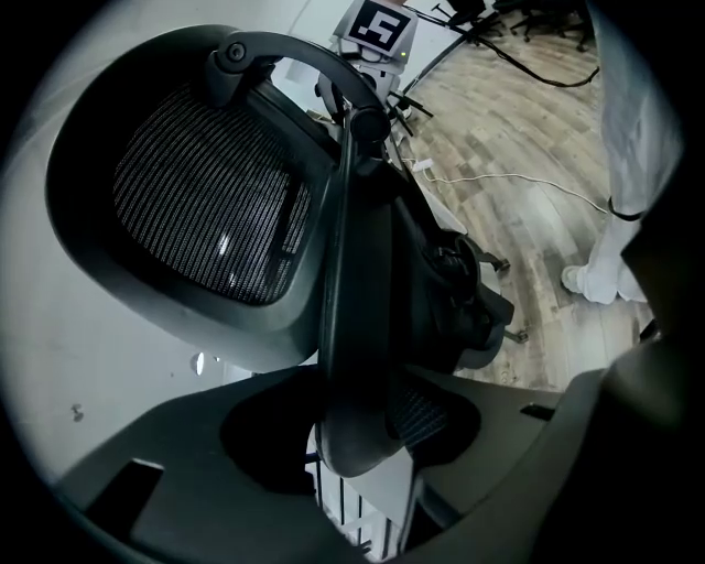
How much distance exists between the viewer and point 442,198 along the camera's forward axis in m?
1.148

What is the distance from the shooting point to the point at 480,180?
0.870 metres

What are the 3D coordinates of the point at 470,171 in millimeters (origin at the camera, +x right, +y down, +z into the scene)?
(869, -811, 936)

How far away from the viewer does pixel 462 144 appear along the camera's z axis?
99.8 centimetres

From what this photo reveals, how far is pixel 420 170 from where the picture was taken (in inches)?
54.45

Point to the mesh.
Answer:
[210, 198]

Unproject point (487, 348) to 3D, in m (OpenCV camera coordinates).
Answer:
(0.391, 0.197, 0.385)

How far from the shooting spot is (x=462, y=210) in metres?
0.989

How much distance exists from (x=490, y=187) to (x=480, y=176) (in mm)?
133

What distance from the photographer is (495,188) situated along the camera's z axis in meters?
0.784

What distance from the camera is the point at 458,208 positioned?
1.014 m

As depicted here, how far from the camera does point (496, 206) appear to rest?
0.780m
